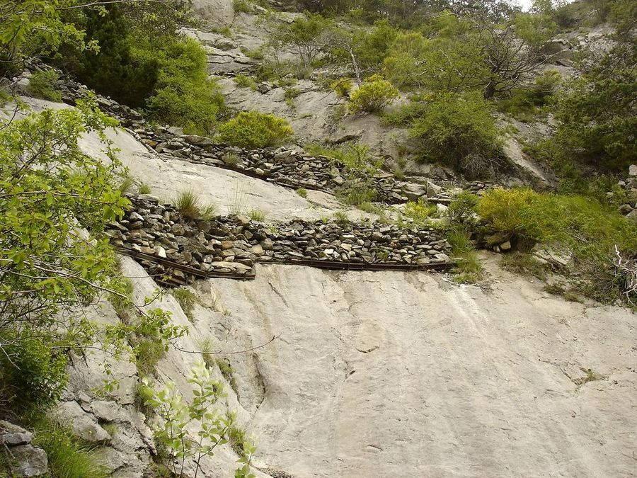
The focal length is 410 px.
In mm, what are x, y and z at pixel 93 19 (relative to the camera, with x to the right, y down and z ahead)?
(-6725, -6546, 12336)

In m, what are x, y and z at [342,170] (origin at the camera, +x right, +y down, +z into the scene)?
(0.69, -2.01, 12.12)

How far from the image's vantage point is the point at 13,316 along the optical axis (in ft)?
9.89

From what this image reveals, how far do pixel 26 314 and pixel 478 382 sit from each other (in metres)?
4.91

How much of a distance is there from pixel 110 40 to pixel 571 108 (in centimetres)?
1456

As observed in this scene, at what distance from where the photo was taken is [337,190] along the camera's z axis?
1089 centimetres

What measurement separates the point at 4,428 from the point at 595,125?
15.6m

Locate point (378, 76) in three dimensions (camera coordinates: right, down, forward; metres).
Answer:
(2.44, -6.60, 16.84)

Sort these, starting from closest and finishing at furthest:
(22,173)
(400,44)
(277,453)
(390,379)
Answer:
(22,173)
(277,453)
(390,379)
(400,44)

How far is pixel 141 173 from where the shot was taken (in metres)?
8.15

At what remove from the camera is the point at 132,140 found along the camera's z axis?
32.2 ft

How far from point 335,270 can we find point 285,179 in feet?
13.6

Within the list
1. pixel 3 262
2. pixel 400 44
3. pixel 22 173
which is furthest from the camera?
pixel 400 44

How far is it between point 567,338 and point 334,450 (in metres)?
3.96

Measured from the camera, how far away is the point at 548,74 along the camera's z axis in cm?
1859

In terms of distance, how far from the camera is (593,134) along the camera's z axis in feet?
40.8

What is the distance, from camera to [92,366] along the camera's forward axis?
346cm

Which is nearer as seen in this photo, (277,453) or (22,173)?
(22,173)

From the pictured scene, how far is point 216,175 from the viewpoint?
9562 mm

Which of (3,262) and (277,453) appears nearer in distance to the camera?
(3,262)

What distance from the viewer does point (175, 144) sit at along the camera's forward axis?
1088 cm

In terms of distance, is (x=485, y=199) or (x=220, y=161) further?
(x=220, y=161)

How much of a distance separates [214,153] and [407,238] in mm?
5933
